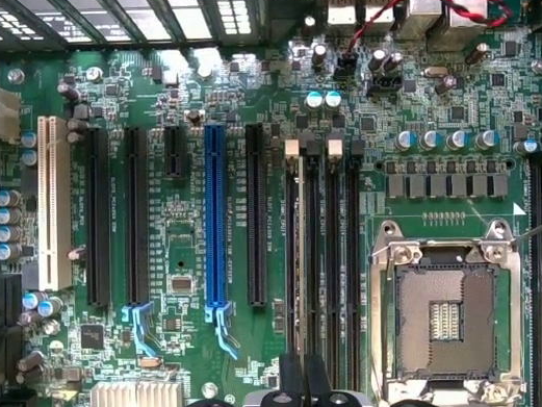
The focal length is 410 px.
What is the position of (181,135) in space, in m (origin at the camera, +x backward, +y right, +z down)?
(-0.208, -0.045, -0.034)

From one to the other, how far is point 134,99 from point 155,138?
24mm

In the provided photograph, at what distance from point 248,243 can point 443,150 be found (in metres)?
0.110

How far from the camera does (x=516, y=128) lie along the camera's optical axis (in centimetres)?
20.7

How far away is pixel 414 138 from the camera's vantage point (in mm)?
203

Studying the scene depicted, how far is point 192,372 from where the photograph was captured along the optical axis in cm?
20.9

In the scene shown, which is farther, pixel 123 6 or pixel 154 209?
pixel 154 209

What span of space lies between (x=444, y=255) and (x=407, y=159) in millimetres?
52

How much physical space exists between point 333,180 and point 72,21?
0.465 ft

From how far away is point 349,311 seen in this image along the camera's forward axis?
20.7 cm

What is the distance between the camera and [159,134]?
214mm

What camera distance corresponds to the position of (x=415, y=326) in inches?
8.11

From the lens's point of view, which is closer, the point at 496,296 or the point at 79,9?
the point at 79,9

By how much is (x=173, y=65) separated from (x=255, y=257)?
0.357 ft

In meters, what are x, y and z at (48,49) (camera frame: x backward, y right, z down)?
(-0.214, -0.117, -0.081)

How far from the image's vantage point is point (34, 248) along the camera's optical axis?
21.2cm

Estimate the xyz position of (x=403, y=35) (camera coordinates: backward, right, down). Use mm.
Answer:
(-207, 66, -84)

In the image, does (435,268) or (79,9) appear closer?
(79,9)

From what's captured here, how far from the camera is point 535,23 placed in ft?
0.677

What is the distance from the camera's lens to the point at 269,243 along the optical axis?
0.690 ft
